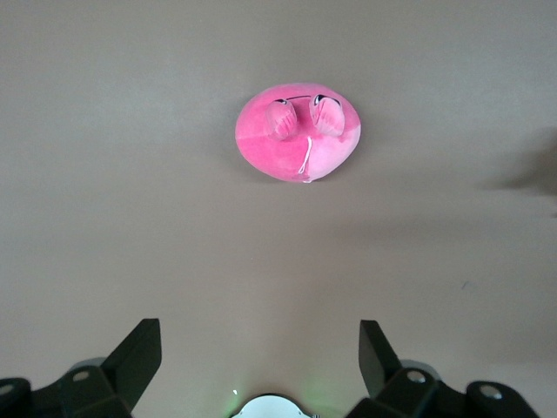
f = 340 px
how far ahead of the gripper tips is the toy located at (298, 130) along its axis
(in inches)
About 12.1 in.

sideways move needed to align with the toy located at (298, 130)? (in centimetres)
Right 3.4 cm.

